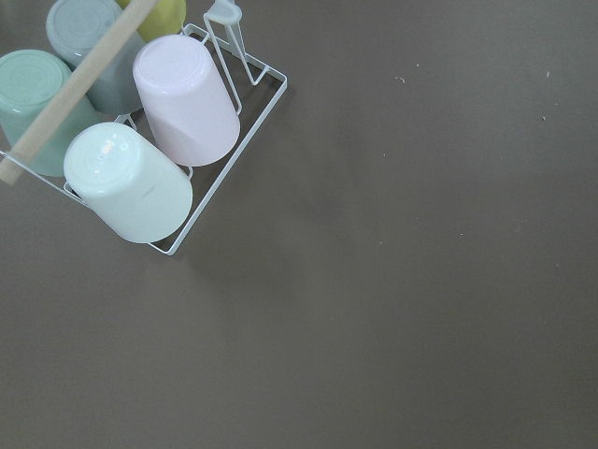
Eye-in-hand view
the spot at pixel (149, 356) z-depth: 42.0 cm
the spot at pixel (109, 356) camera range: 42.0 cm
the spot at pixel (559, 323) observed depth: 42.8 cm
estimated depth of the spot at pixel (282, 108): 47.7 cm
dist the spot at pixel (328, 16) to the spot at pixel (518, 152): 26.2 cm
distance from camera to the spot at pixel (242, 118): 47.5 cm
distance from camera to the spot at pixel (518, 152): 46.7 cm
